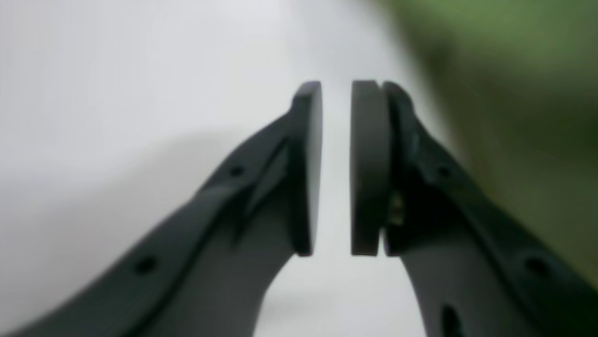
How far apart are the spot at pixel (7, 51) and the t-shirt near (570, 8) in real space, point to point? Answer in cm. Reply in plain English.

The distance separating the spot at pixel (7, 51) and the t-shirt near (570, 8) is roughly 31.0 cm.

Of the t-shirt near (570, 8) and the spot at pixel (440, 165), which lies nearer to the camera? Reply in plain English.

Comparing how far the t-shirt near (570, 8) and the spot at pixel (440, 165) are from the camera, the nearer is the spot at pixel (440, 165).

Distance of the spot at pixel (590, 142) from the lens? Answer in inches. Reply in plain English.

The spot at pixel (590, 142) sits 5.8 in from the camera.

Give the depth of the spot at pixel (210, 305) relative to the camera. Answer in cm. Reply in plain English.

The range from the camera to the spot at pixel (210, 305) is 7.2 cm.

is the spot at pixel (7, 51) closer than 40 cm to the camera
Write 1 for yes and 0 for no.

1

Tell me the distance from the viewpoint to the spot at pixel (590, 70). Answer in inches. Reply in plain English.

The spot at pixel (590, 70) sits 5.5 in from the camera.

